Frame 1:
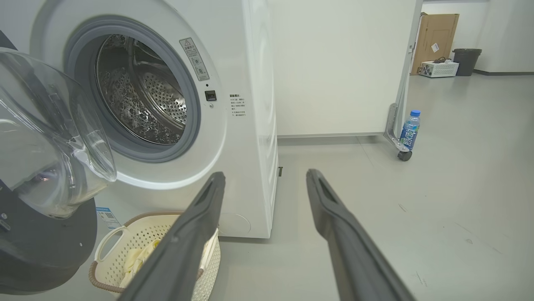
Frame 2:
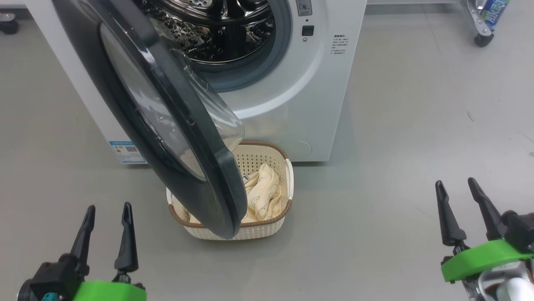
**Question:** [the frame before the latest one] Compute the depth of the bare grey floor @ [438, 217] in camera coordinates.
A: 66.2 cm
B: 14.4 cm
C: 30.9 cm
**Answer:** A

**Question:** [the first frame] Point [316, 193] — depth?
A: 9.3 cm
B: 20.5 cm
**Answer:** A

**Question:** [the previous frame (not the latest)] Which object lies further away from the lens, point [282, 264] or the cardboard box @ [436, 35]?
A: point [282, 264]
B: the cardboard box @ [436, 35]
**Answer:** B

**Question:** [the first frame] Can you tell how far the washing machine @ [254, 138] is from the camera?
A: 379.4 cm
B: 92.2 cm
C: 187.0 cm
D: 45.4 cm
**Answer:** D

